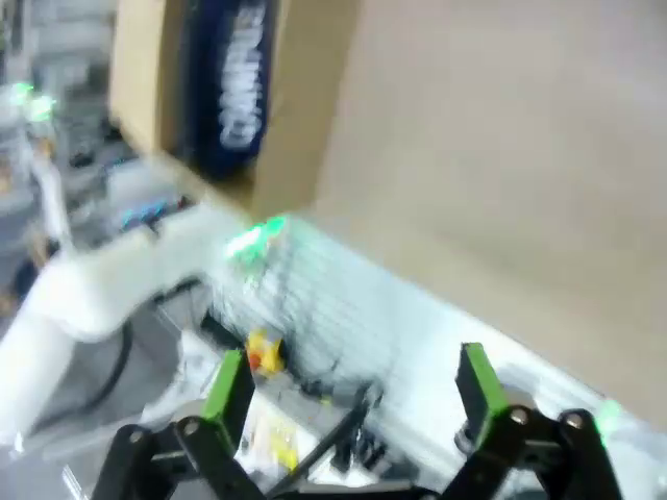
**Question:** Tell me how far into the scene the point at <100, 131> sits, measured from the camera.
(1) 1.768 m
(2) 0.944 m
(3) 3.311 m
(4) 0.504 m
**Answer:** 1

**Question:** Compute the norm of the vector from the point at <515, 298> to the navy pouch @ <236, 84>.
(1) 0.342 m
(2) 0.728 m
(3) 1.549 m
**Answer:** 1

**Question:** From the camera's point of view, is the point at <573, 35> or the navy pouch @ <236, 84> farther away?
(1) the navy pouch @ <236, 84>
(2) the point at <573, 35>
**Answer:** 1

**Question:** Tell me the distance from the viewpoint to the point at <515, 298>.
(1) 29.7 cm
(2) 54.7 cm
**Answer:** 1

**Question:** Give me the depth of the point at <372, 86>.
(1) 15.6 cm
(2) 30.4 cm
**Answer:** 2

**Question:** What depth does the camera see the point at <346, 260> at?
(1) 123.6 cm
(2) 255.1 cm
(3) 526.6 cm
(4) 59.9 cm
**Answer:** 4

